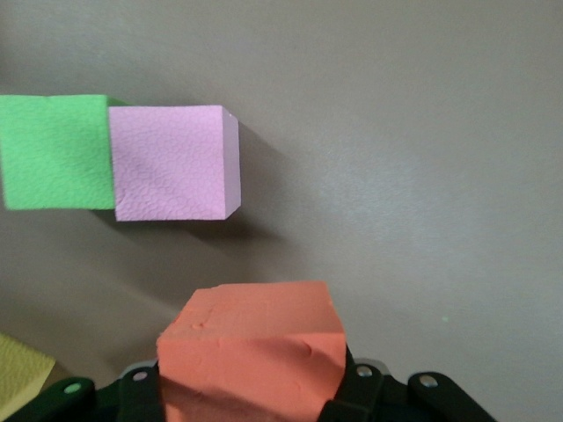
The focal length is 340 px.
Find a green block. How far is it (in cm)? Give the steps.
Location: (55, 149)
Endpoints: (61, 96), (61, 207)
Apparent span = 207 − 96 = 111 px
Real span ≈ 5.9 cm
Depth = focal length × real span / apparent span = 340 × 5.9 / 111 = 18.1 cm
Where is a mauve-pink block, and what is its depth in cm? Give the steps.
Location: (174, 154)
Endpoints: (174, 106), (175, 219)
Apparent span = √((175 − 174)² + (219 − 106)²) = 113 px
Real span ≈ 5.8 cm
Depth = focal length × real span / apparent span = 340 × 5.8 / 113 = 17.5 cm
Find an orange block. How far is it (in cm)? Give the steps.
Location: (251, 352)
Endpoints: (157, 351), (345, 351)
Apparent span = 345 − 157 = 188 px
Real span ≈ 6.0 cm
Depth = focal length × real span / apparent span = 340 × 6.0 / 188 = 10.9 cm
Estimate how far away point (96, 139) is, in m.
0.178
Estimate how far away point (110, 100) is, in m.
0.180
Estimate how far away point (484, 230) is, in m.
0.246
